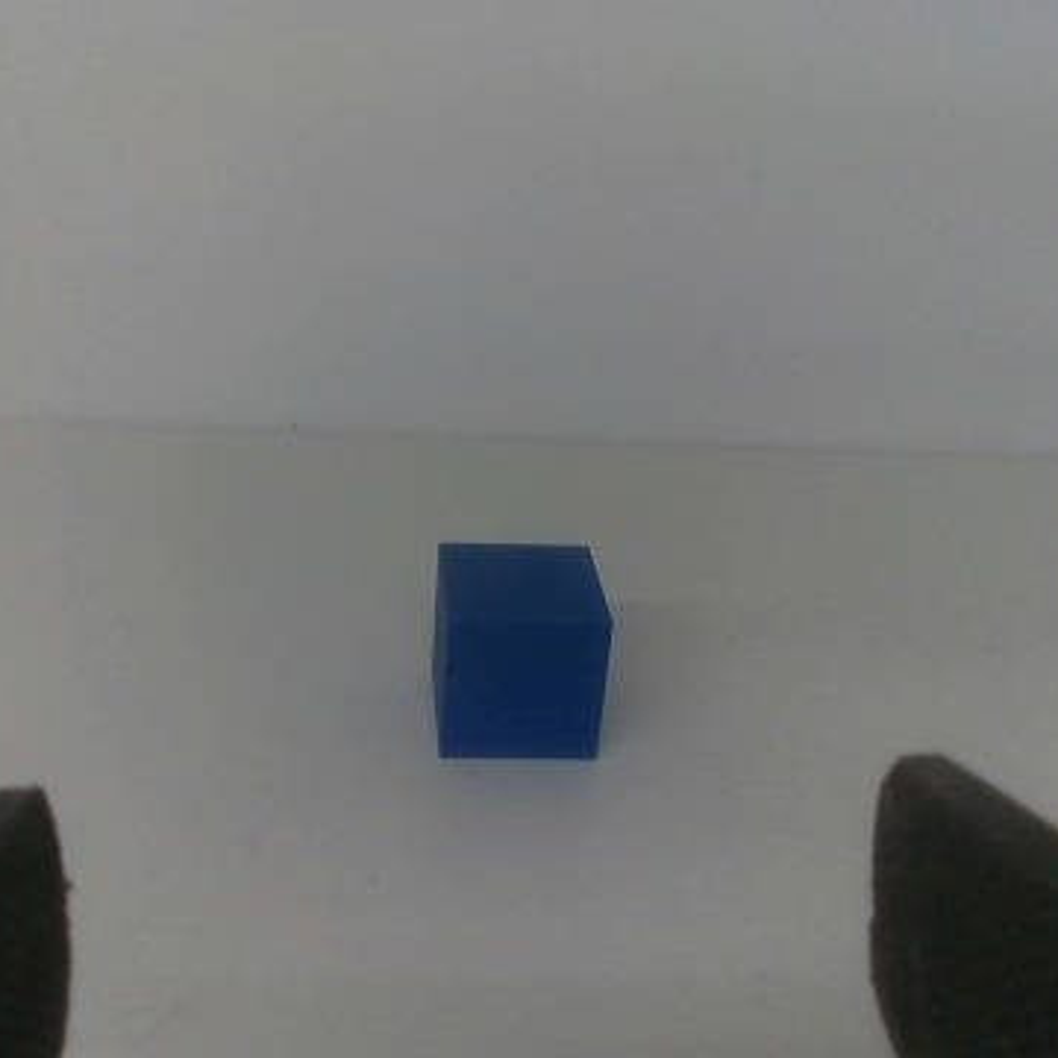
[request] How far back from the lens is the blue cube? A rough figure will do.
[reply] 388 mm
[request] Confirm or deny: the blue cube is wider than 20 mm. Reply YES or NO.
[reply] YES
